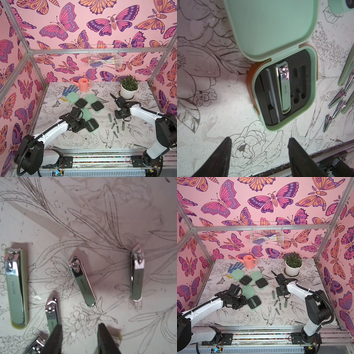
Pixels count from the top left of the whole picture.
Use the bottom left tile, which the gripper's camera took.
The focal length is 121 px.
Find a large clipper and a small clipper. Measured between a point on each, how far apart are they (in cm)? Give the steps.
Large clipper: pixel (15, 285), depth ≈ 12.3 cm
Small clipper: pixel (52, 313), depth ≈ 12.9 cm
Offset across the image ≈ 4.6 cm
Depth offset = 12.9 − 12.3 = 0.6 cm
Distance = √(offset across the image² + depth offset²) = √(4.6² + 0.6²) = 4.6 cm
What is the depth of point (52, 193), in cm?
12.2
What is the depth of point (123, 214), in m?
0.127
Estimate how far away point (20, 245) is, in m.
0.129
